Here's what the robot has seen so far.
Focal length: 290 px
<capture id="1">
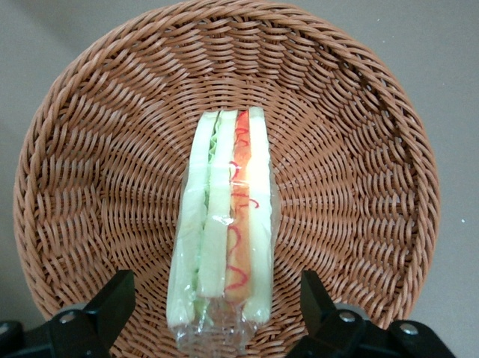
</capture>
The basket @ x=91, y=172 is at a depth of 23.3 centimeters.
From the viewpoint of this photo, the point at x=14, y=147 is 24.6 centimeters away.
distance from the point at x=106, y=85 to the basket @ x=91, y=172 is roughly 7.0 centimeters
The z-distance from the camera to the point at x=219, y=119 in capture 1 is 20.8 centimeters.
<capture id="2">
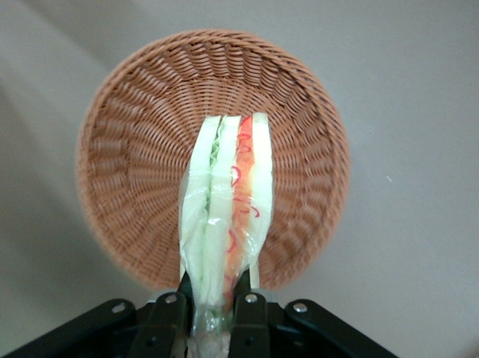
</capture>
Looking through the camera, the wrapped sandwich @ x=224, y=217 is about 15.2 centimeters away.
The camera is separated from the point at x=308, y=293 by 37.3 centimeters.
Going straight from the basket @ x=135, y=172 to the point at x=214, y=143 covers 20.2 centimeters.
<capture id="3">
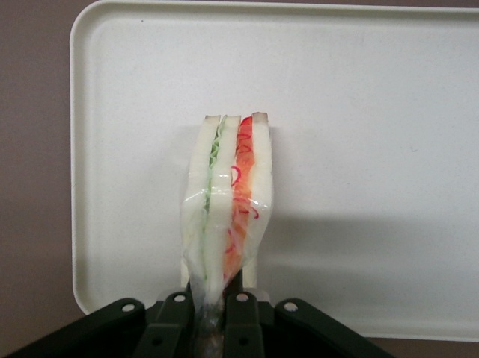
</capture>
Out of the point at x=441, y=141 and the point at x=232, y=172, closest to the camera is the point at x=232, y=172.
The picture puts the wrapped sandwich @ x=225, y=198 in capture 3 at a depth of 13.7 centimeters.
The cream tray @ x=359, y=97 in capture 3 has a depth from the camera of 23.9 centimeters.
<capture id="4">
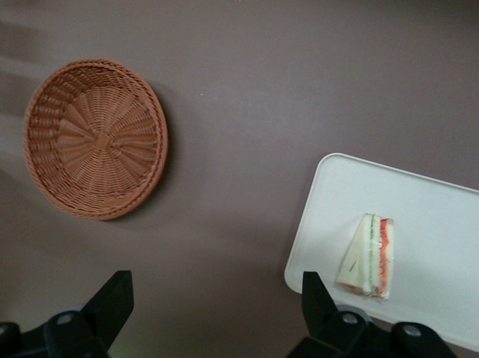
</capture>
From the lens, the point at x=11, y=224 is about 62.8 centimeters away.
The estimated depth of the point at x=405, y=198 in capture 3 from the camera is 24.4 centimeters.
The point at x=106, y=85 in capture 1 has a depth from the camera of 20.8 centimeters.
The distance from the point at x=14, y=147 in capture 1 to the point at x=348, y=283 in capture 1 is 30.4 centimeters.
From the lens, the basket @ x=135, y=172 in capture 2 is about 35.7 centimeters away.
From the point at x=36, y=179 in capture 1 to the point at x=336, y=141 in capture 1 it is 22.7 centimeters.
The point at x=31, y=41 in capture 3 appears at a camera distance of 24.1 centimeters.
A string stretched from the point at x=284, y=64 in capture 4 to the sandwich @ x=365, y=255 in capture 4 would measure 35.7 centimeters.
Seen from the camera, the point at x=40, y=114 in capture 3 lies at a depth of 24.6 centimeters.
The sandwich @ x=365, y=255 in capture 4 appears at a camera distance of 46.1 centimeters.
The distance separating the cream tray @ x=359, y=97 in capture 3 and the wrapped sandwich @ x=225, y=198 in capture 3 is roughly 16.6 centimeters.
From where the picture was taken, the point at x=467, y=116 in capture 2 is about 33.6 centimeters away.
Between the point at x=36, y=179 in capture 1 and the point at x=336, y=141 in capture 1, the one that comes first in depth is the point at x=36, y=179 in capture 1.
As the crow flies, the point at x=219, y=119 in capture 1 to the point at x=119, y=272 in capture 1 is 12.0 centimeters.
